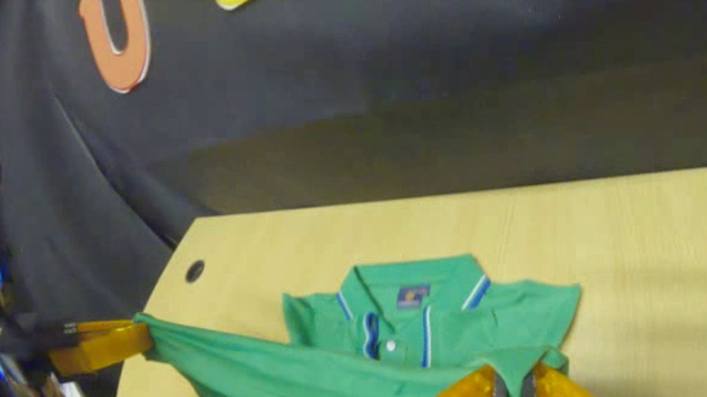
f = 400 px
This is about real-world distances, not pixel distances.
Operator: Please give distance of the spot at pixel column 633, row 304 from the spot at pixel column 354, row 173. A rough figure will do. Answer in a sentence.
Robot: My estimate is 361 mm.
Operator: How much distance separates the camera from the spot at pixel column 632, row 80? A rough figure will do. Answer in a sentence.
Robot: I'd say 242 mm.
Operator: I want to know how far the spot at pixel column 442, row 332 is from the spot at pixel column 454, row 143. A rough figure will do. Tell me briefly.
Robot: Approximately 215 mm.
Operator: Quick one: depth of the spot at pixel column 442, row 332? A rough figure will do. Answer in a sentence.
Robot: I'd say 337 mm.
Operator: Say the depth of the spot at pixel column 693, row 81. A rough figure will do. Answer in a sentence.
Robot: The camera is 214 mm from the spot at pixel column 693, row 81.
